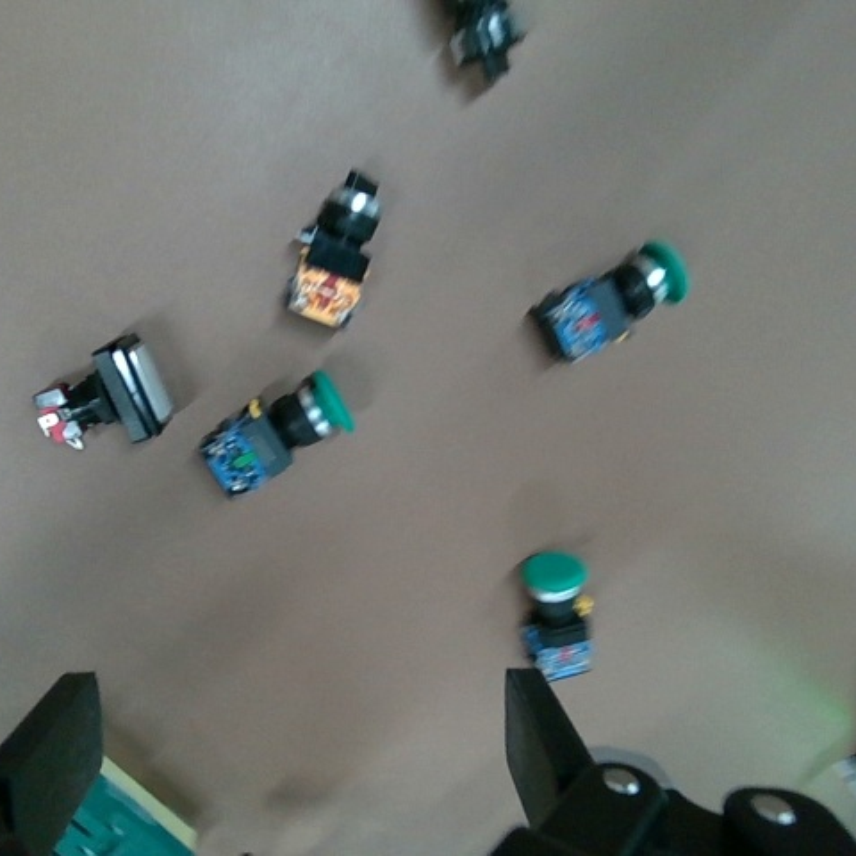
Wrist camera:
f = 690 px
- Distance of the round green-capped push-button at column 273, row 432 from the gripper fingertips?
(A) 208 mm
(B) 134 mm
(C) 494 mm
(D) 320 mm
- A
- How much does the wrist need to advance for the fingertips to be even with the black square-faced push-button at column 109, row 393?
(A) 86 mm
(B) 186 mm
- B
- To get the black square-faced push-button at column 109, row 393 straight ahead of the gripper, up or down in its camera view?
(A) down
(B) up
- B
